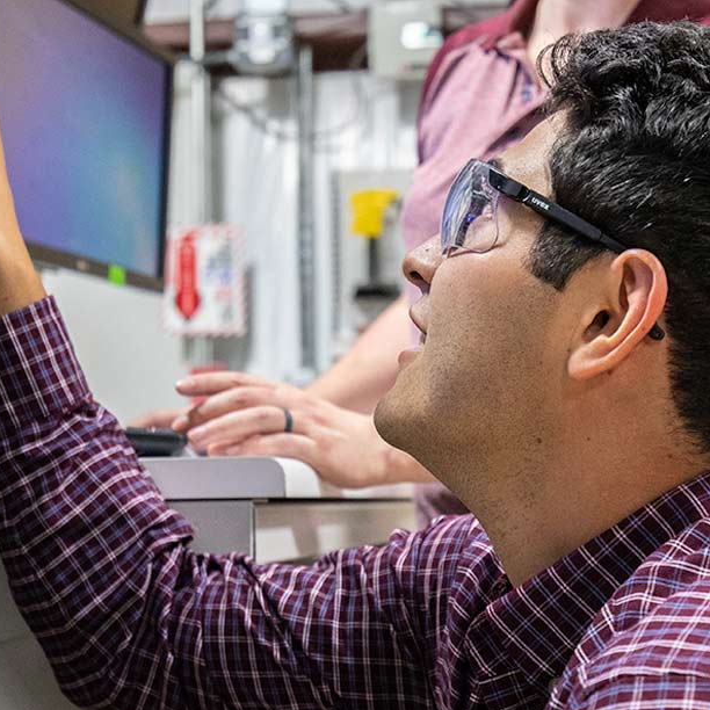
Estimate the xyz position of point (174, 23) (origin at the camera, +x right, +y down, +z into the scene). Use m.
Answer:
(-0.44, -0.81, 3.38)

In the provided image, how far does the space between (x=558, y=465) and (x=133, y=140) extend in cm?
133

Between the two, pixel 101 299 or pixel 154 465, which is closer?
pixel 154 465

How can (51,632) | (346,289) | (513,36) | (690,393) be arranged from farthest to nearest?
(346,289) > (513,36) > (51,632) > (690,393)

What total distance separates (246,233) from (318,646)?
239 centimetres

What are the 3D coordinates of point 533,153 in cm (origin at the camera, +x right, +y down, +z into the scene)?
(12, -13, 94)

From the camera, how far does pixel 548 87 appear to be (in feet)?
3.31

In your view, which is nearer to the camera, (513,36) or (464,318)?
(464,318)

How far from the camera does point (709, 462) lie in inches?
34.3

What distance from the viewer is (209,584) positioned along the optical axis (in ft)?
3.65

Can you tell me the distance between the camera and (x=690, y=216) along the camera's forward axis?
0.84 m

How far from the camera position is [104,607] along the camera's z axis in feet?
3.63

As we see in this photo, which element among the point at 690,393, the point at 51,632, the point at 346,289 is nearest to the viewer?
the point at 690,393

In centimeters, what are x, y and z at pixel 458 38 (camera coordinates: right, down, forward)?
(14, -43, 192)

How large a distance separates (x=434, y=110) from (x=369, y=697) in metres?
0.98

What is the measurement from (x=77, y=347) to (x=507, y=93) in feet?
5.88

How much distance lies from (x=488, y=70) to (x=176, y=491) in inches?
34.0

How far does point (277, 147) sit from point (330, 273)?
1.10 feet

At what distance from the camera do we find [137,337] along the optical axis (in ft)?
11.0

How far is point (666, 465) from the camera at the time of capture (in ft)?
2.84

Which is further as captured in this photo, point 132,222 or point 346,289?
point 346,289

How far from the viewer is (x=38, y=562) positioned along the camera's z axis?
3.61 feet

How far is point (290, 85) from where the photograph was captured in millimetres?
3420
